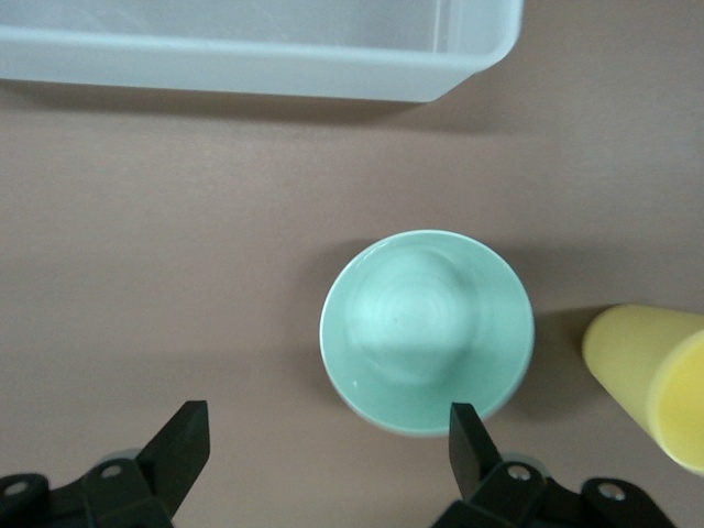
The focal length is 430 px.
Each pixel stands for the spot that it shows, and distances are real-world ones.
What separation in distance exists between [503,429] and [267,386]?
0.167 metres

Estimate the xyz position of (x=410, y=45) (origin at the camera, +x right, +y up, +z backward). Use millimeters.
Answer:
(34, 137, -260)

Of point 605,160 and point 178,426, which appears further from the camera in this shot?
point 605,160

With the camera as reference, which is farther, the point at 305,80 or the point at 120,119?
the point at 120,119

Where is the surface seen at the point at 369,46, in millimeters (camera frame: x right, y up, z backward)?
(8, 136, -260)

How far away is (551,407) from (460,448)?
19.5 cm

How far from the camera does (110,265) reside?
279 mm

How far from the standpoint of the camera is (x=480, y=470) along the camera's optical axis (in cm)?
11.5

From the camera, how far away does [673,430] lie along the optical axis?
226 mm

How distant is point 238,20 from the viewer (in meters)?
0.258

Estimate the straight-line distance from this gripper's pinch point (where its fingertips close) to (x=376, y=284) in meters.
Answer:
0.130

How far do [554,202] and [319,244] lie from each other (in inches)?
6.07

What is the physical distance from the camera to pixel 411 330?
286 mm

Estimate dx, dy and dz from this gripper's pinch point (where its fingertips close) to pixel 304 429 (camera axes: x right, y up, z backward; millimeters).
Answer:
(-25, -50, -132)

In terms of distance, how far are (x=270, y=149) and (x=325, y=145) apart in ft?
0.114

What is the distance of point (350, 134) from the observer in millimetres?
267

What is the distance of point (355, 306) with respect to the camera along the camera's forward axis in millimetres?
284

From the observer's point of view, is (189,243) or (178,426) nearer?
(178,426)

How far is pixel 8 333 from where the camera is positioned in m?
0.286

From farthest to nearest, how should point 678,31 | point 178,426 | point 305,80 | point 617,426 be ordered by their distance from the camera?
point 617,426 → point 678,31 → point 305,80 → point 178,426

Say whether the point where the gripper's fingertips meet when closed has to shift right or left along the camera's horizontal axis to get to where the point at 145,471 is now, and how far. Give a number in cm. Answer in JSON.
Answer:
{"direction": "left", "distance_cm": 4.6}

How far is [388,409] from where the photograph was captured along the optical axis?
0.263 m

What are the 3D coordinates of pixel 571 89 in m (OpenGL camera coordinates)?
(0.134, 0.111, -0.263)

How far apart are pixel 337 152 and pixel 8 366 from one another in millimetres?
267

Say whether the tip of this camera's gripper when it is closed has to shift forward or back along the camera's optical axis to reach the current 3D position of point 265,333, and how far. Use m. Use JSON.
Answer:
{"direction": "forward", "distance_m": 0.122}

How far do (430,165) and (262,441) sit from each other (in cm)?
22.0

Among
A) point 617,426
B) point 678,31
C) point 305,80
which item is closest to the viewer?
point 305,80
